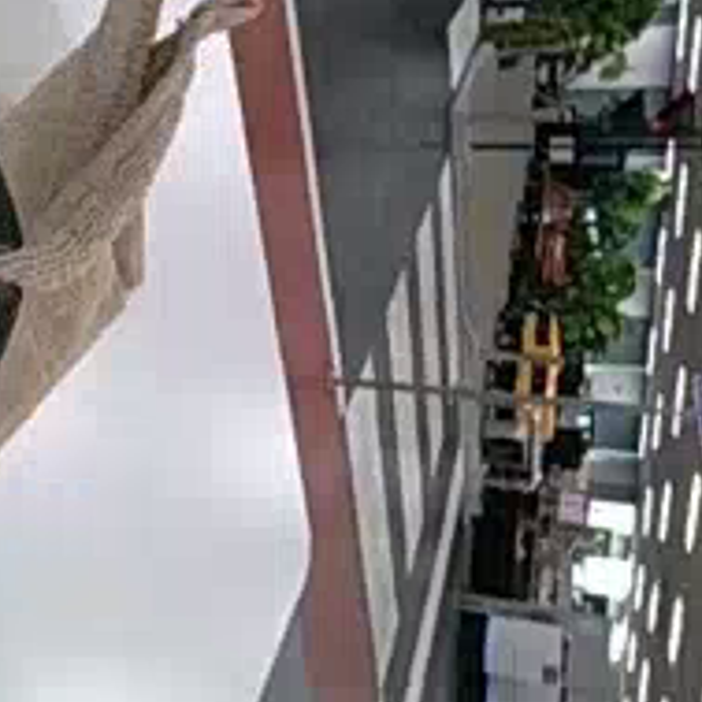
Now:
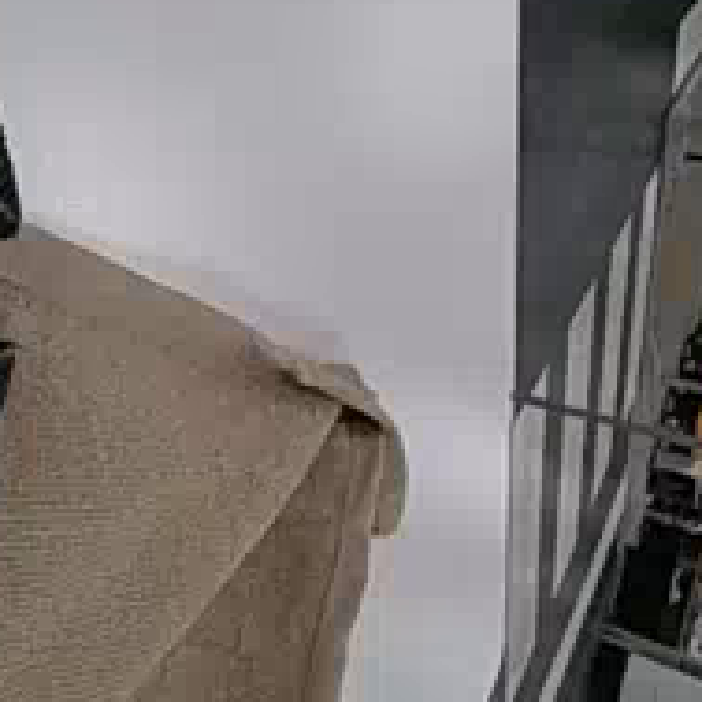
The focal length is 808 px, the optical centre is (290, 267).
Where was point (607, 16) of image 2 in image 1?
[379, 21]
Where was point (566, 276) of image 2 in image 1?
[377, 264]
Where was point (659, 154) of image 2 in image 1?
[447, 145]
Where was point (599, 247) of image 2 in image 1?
[404, 237]
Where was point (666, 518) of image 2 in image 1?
[502, 483]
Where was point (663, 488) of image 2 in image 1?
[494, 455]
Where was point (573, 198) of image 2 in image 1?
[373, 191]
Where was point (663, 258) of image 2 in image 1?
[464, 242]
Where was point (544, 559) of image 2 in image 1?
[395, 536]
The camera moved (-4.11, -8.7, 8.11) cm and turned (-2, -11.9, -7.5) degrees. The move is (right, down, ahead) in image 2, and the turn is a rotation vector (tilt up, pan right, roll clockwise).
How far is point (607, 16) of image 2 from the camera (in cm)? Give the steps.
In image 1: (379, 21)
Lens distortion: small
Corrected for the turn = (379, 21) rotated by (2, 11.9, 7.5) degrees = (593, 2)
Shift in x = 593 - 607 = -14 px
Pixels from centre = 593 - 290 = 303 px
Depth = (focal length * move right - pixels from centre * move ahead) / shift = (808 * (-4.11) - 303 * 8.11) / (-14) = (-3320.88 - 2457.33) / (-14) = -5778.21 / (-14) = 412.7 cm
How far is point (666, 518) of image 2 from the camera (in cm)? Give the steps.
In image 1: (502, 483)
Lens distortion: small
Corrected for the turn = (502, 483) rotated by (2, 11.9, 7.5) degrees = (659, 507)
Shift in y = 507 - 518 = -11 px
Pixels from centre = 507 - 267 = 240 px
Depth = (focal length * move down - pixels from centre * move ahead) / shift = (808 * (-8.7) - 240 * 8.11) / (-11) = (-7029.6 - 1946.4) / (-11) = -8976 / (-11) = 816.0 cm
